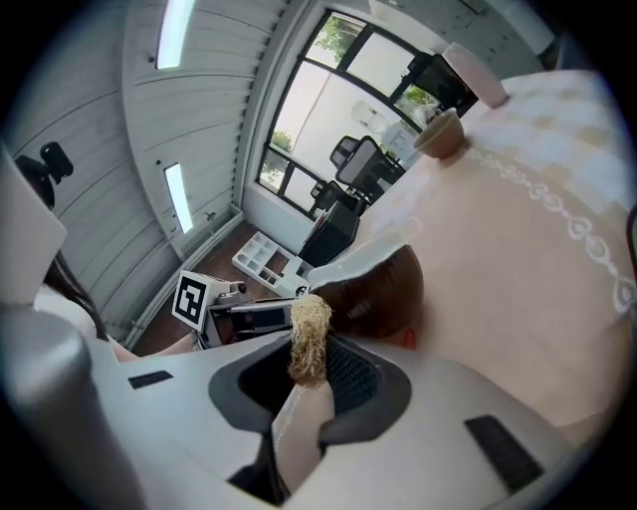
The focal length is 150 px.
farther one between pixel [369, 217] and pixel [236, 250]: pixel [236, 250]
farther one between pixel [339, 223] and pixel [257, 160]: pixel [257, 160]
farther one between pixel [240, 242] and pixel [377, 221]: pixel [240, 242]
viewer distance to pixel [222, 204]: 10.0 feet
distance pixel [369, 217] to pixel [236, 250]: 11.4 feet
